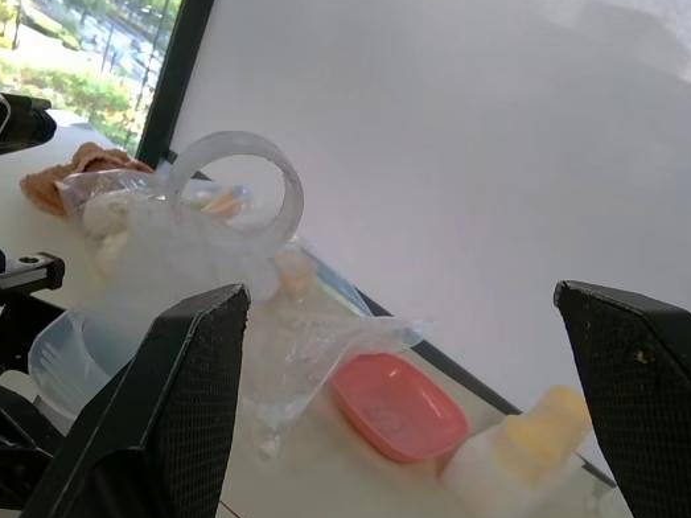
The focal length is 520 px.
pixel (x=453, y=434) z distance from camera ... 53.0 cm
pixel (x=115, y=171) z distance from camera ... 57.6 cm
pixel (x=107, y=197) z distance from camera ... 55.5 cm
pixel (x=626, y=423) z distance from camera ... 7.7 cm
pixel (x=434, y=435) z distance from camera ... 51.7 cm
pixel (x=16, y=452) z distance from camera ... 12.2 cm
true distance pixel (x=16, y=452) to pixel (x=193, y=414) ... 8.4 cm
